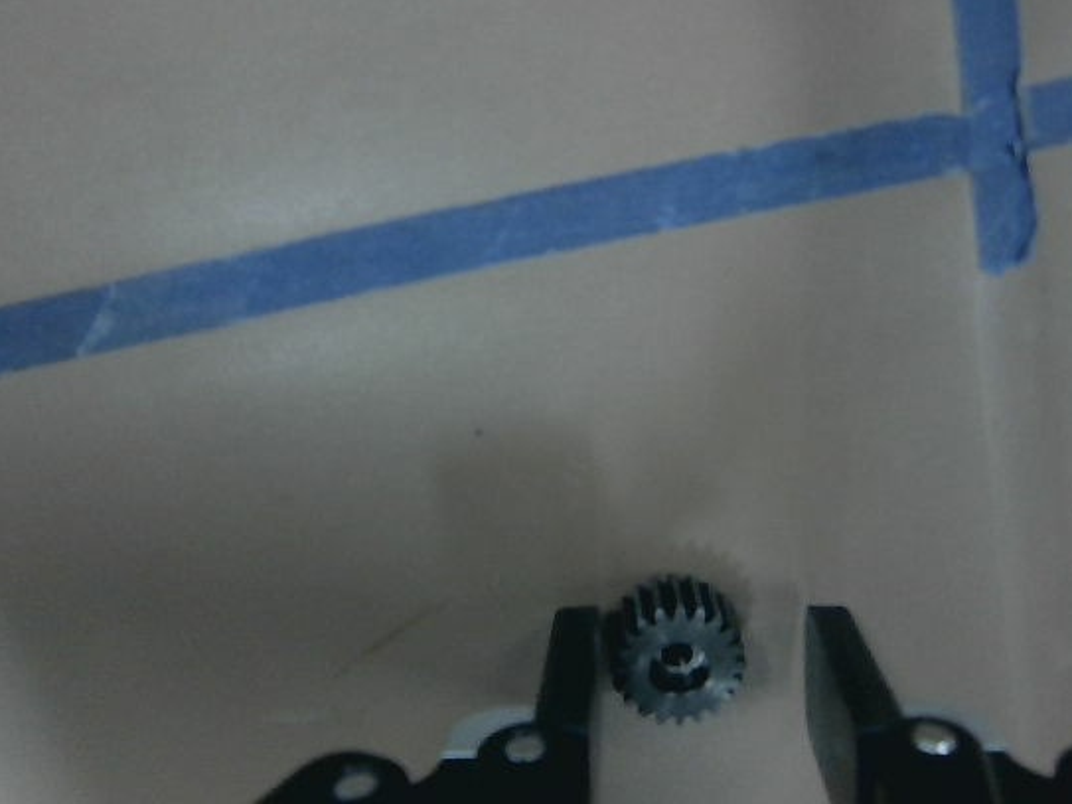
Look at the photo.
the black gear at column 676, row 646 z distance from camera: 15.5 cm.
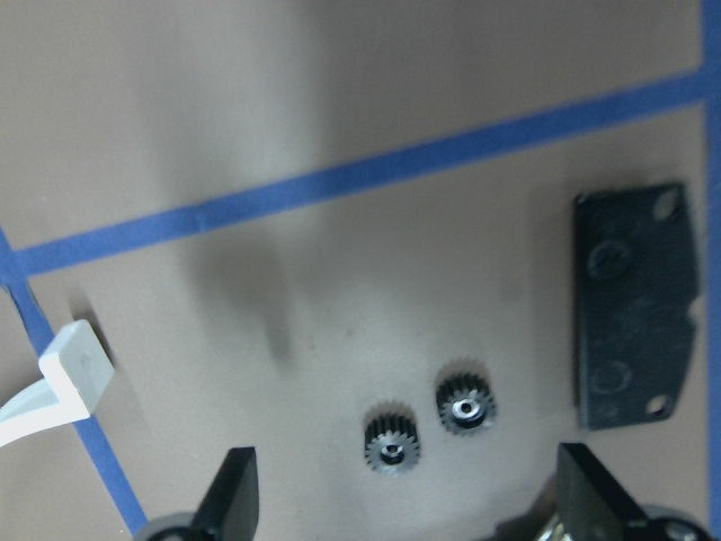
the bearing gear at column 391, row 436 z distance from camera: 20.3 cm.
